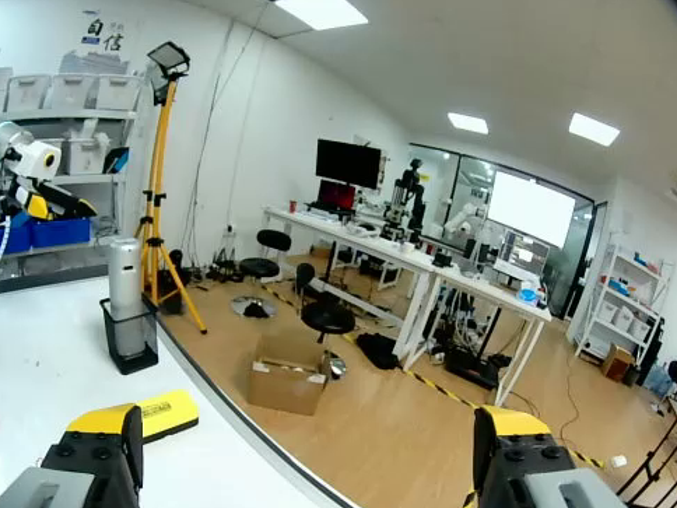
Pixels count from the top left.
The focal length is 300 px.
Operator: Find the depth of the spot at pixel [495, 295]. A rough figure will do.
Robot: 1.5 m
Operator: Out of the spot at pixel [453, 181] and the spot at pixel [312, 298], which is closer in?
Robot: the spot at pixel [312, 298]
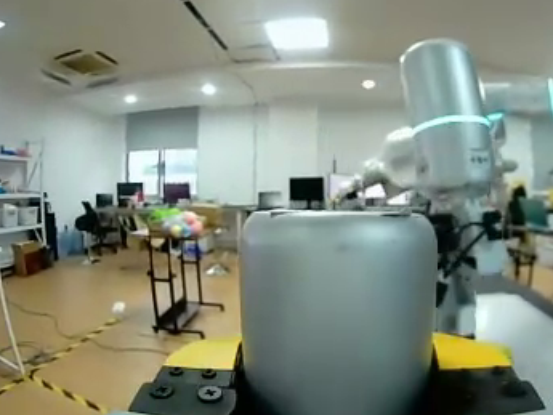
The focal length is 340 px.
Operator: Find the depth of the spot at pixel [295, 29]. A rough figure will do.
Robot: 3.1 m
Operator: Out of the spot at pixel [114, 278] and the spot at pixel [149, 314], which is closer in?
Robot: the spot at pixel [149, 314]
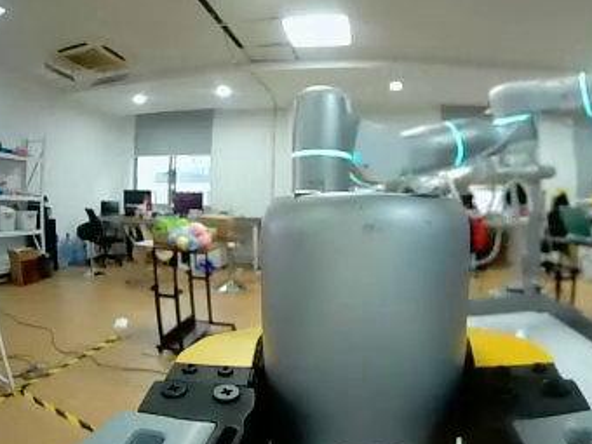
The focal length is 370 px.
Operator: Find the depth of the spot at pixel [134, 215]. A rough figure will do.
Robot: 5.8 m
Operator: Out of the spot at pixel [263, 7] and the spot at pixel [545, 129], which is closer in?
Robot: the spot at pixel [263, 7]
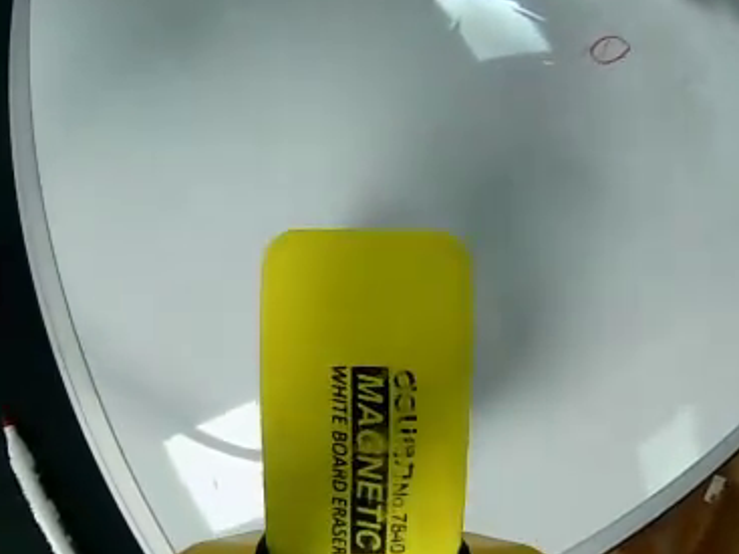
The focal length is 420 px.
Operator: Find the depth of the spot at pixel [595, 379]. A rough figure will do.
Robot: 0.2 m
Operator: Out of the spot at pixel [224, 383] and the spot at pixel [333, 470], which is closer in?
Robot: the spot at pixel [333, 470]
